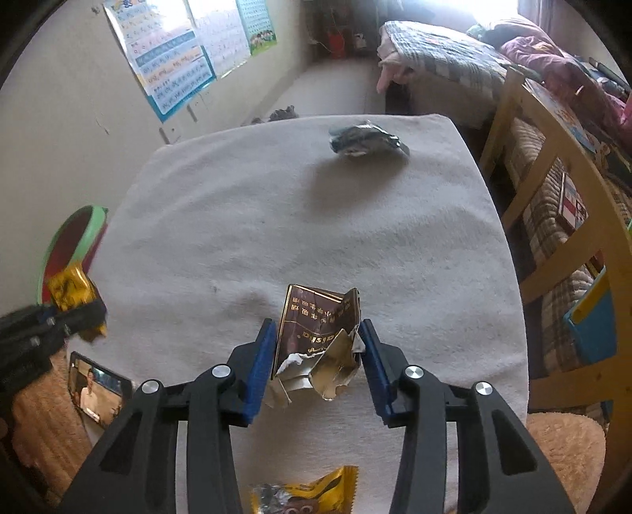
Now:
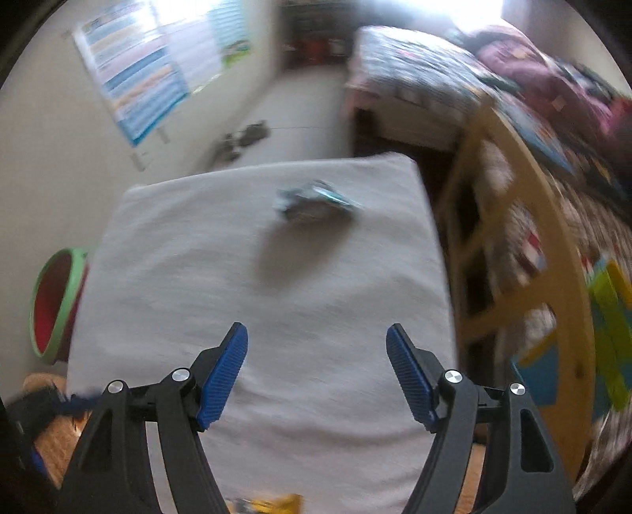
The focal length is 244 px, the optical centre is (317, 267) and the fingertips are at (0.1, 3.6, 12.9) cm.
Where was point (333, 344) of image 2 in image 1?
[397, 274]
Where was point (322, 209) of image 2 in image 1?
[375, 144]
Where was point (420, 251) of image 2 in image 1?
[474, 191]
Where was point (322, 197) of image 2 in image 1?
[375, 131]
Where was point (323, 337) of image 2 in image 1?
[384, 266]
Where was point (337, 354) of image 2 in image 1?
[401, 284]
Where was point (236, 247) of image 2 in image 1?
[280, 182]
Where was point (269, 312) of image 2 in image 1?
[321, 239]
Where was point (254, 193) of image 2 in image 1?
[298, 138]
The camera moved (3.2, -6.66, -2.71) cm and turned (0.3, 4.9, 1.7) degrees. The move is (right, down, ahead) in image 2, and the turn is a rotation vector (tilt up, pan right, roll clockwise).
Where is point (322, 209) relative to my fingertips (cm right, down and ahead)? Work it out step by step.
Match in image 1: (375, 144)
Lens distortion: too large to triangulate
Depth by eye ≈ 26.4 cm
Right of the camera = (x − centre x) × depth / focal length = (322 − 317) × 26.4 / 244 = 0.5 cm
Down from the camera = (y − centre y) × depth / focal length = (209 − 267) × 26.4 / 244 = -6.3 cm
Offset = (right, down, depth) − fingertips = (0.5, -6.3, 26.4) − (0.1, 3.6, 12.9) = (0.4, -9.9, 13.5) cm
Would the fingertips close on that exact spot? no
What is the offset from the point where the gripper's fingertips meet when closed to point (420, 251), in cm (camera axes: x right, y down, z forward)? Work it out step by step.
Match in image 1: (474, 191)
Lens distortion: too large to triangulate
Depth by eye ≈ 25.2 cm
Right of the camera ≈ 11.4 cm
Down from the camera ≈ -1.8 cm
Offset = (right, down, depth) − fingertips = (11.4, -1.8, 25.2) − (0.1, 3.6, 12.9) = (11.3, -5.4, 12.3) cm
Would the fingertips close on that exact spot? no
